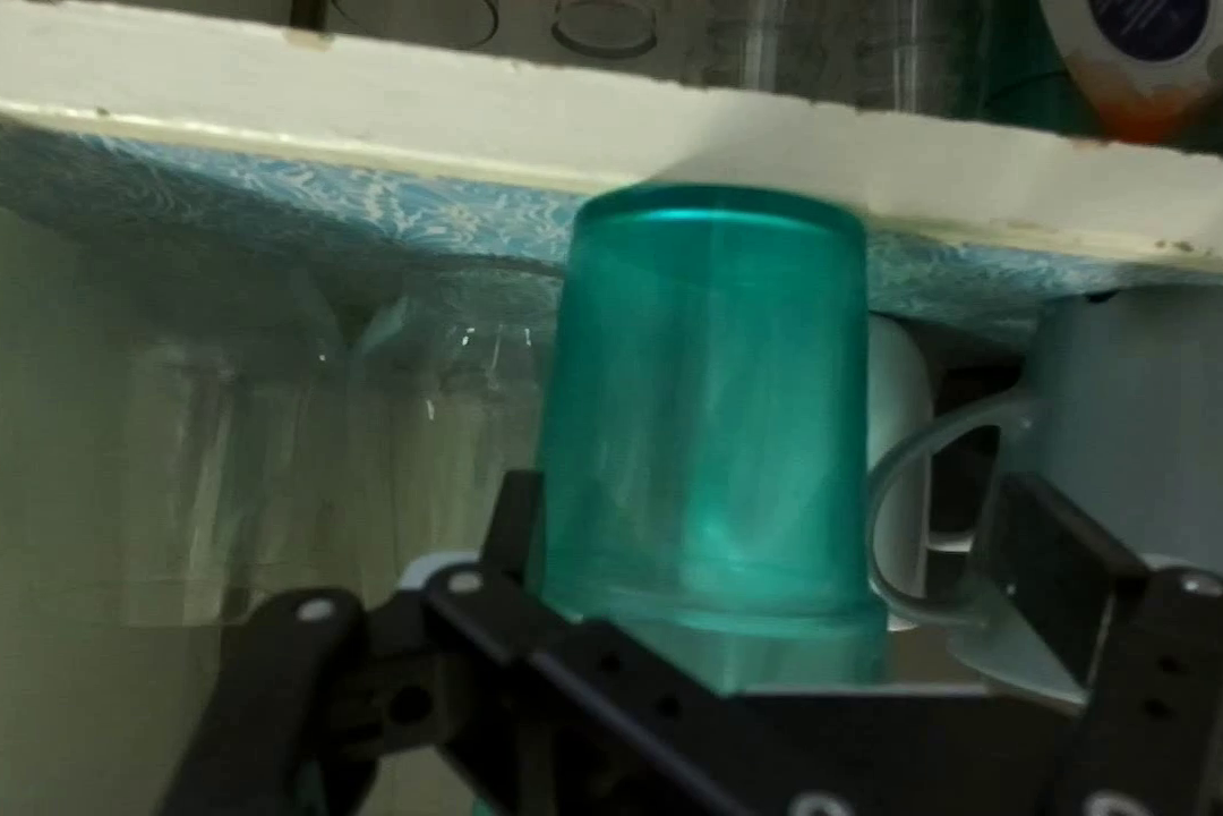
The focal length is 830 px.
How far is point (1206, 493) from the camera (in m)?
0.19
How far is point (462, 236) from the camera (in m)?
0.22
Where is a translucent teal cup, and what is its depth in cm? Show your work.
Position in the image: (704, 428)
Opposite edges: (542, 438), (864, 438)
Size in the image = 864 - 542 = 322 px
Physical size ~ 6.5 cm
Distance from the camera = focal length * physical size / size in the image = 830 * 6.5 / 322 = 16.8 cm
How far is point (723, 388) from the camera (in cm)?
15.7
